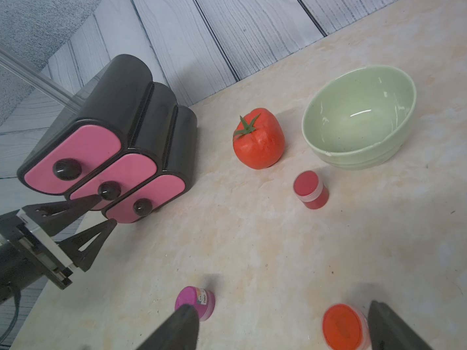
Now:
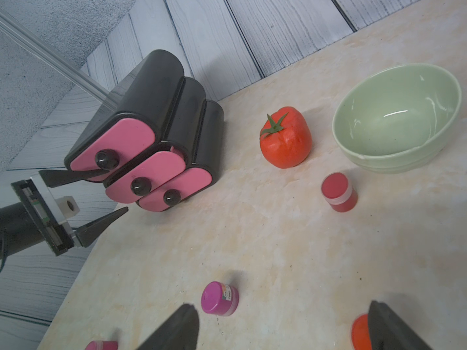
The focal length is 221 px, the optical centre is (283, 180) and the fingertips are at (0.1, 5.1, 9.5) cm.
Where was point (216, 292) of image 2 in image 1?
[191, 297]
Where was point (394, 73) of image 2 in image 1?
[357, 75]
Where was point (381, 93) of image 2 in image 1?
[347, 93]
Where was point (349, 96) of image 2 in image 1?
[317, 97]
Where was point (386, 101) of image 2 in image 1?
[352, 101]
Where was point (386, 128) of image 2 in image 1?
[353, 127]
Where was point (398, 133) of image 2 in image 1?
[364, 131]
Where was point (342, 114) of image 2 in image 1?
[311, 114]
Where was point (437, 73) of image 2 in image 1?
[395, 75]
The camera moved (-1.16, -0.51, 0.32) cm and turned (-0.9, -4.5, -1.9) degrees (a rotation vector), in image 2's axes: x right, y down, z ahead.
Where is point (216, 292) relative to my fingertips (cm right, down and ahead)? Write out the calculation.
In image 1: (191, 297)
Lens distortion: small
Corrected for the turn = (191, 297) rotated by (0.9, 4.5, 1.9) degrees = (208, 287)
Parallax in x = 208 - 216 = -8 px, too small to triangulate
Depth ~ 25.6 cm
Right of the camera ~ -7.7 cm
Down from the camera ~ 12.1 cm
Offset = (right, down, depth) - fingertips = (-7.7, 12.1, 25.6) - (0.1, 5.1, 9.5) = (-7.8, 7.0, 16.1) cm
Would the fingertips close on that exact spot? no
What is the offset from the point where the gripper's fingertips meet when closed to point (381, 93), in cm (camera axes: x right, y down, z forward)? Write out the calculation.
In image 1: (347, 93)
Lens distortion: small, but non-square pixels can throw off triangulation
Depth ~ 25.1 cm
Right of the camera ~ 11.2 cm
Down from the camera ~ -9.3 cm
Offset = (right, down, depth) - fingertips = (11.2, -9.3, 25.1) - (0.1, 5.1, 9.5) = (11.1, -14.4, 15.6) cm
Would the fingertips close on that exact spot? no
